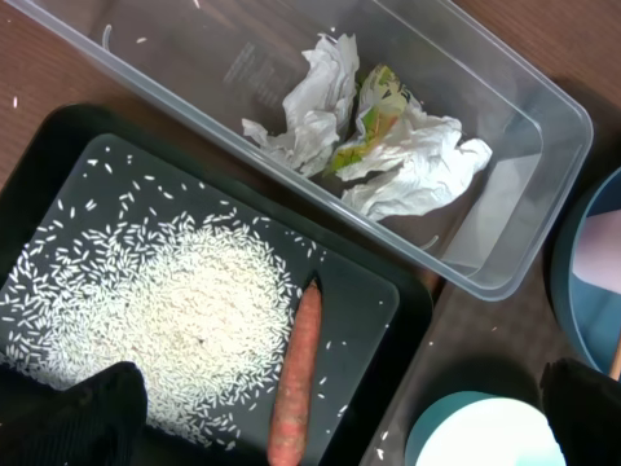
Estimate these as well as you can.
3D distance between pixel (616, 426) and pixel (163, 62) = 32cm.
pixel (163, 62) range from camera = 30cm.
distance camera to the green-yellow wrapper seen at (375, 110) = 26cm.
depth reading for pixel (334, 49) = 28cm.
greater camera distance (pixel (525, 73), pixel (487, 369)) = Pixel (487, 369).
